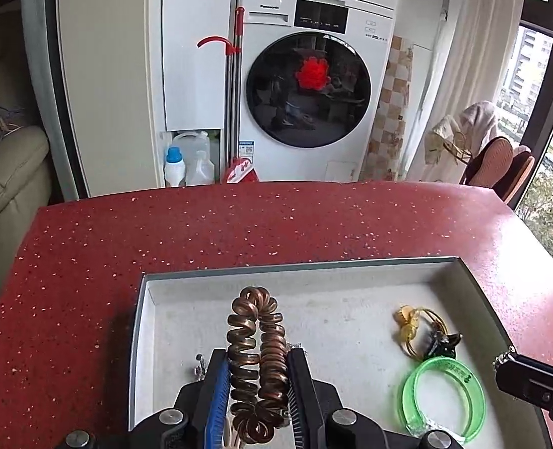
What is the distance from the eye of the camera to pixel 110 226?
309 mm

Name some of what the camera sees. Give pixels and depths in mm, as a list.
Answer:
- grey tray (472, 311): 246 mm

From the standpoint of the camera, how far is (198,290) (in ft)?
0.753

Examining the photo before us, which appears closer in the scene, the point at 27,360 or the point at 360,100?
the point at 27,360

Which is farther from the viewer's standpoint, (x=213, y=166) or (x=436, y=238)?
(x=213, y=166)

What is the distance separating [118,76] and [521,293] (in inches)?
38.99

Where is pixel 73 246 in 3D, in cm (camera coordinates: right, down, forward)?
(-21.5, 1.5, 28.1)

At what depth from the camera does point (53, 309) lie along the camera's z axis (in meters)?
0.217

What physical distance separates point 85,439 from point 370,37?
1.320 metres

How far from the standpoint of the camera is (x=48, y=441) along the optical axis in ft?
0.429

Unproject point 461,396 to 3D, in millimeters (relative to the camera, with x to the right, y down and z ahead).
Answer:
(152, 129, 189)

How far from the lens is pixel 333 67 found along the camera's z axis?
1.085 meters

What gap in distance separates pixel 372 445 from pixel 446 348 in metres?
0.193

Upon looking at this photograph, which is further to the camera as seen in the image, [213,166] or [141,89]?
[213,166]

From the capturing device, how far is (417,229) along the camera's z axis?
0.360 meters

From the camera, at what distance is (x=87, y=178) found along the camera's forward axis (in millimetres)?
898

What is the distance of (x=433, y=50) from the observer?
122.8 cm

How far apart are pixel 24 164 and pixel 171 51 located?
653 mm
